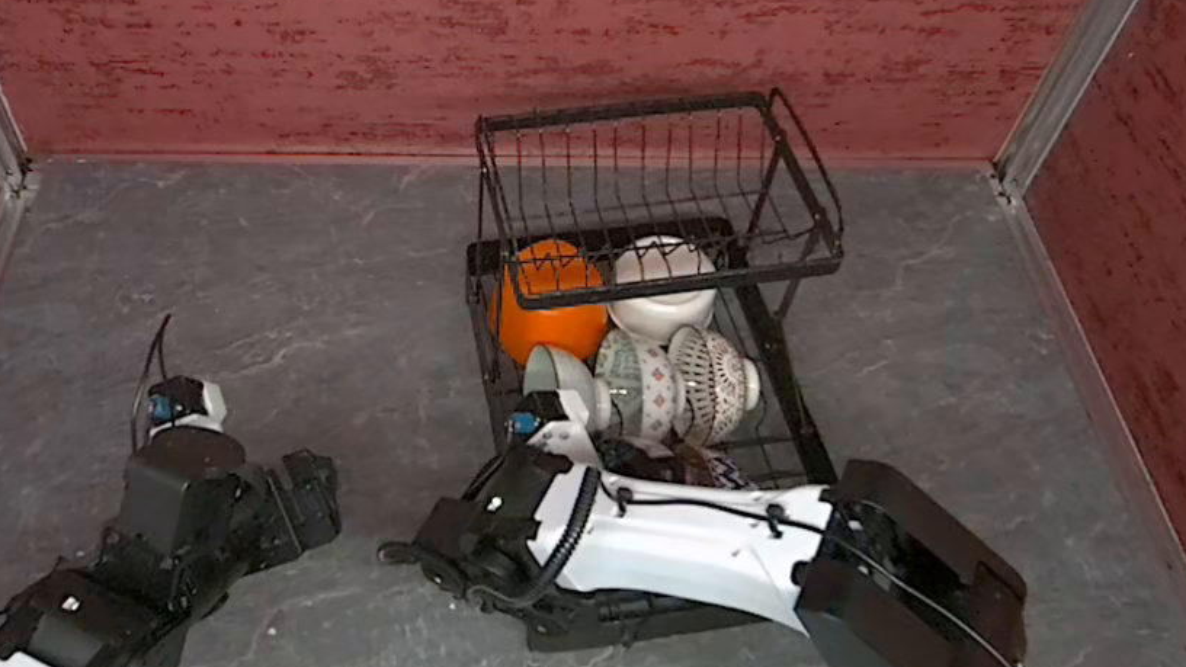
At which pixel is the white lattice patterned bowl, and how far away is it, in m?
(714, 387), 0.920 m
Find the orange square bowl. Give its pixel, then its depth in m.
(582, 333), 1.006 m
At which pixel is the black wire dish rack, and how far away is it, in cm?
(582, 211), 92.9 cm
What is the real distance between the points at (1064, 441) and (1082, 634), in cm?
19.3
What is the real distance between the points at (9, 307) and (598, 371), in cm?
62.0
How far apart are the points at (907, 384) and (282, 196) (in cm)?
70.1
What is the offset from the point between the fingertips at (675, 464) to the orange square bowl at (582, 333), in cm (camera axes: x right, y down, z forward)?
-5.9, -9.6, 15.0
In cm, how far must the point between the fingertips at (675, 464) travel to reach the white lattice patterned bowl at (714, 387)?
9.7
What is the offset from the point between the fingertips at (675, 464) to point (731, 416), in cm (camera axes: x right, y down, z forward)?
6.4, -2.9, 7.1
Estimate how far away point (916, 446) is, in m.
1.010
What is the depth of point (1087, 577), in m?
0.928
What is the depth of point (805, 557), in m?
0.510
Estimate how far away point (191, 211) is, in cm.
119.5
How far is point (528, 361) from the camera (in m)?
0.993
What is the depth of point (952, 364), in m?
1.070
